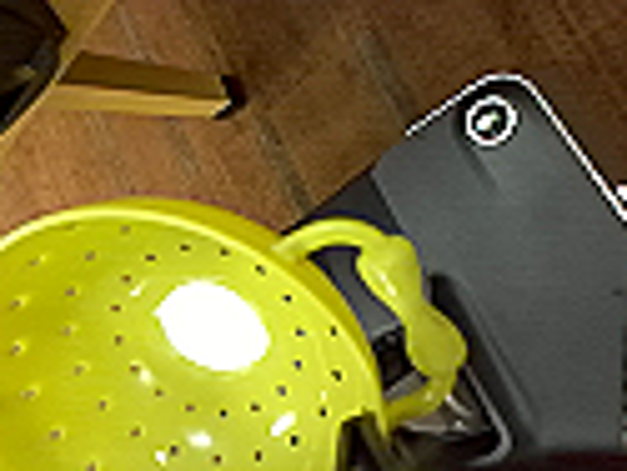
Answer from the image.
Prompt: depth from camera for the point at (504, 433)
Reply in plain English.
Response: Roughly 532 mm.

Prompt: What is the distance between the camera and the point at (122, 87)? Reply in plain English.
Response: Looks like 830 mm.

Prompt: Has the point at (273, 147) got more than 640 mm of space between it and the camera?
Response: yes

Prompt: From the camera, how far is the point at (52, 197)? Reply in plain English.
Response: Roughly 1754 mm from the viewpoint.

